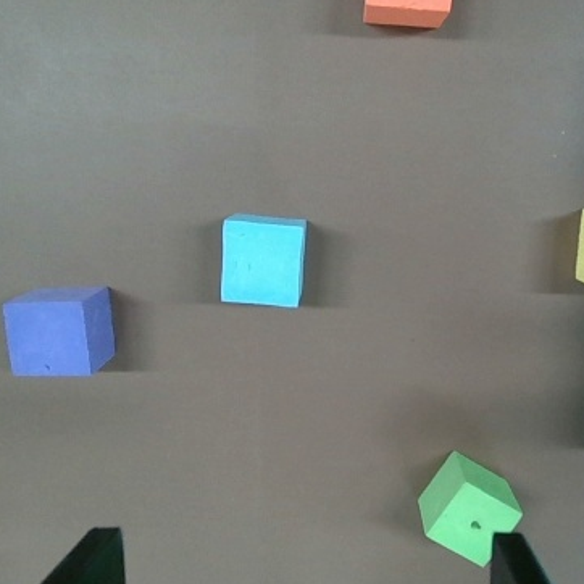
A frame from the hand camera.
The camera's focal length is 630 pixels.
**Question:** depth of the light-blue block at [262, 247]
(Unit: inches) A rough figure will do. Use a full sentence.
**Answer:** Seen from the camera, the light-blue block at [262, 247] lies at a depth of 18in.

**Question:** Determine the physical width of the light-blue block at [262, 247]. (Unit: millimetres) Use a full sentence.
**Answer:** A grasp on the light-blue block at [262, 247] requires a jaw opening of about 60mm.

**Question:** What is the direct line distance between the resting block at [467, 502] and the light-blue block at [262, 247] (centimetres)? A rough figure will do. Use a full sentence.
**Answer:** The light-blue block at [262, 247] lies at a distance from the resting block at [467, 502] of about 27cm.

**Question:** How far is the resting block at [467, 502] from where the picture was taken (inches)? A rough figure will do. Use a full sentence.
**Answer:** The estimated depth of the resting block at [467, 502] from the camera is 20in.

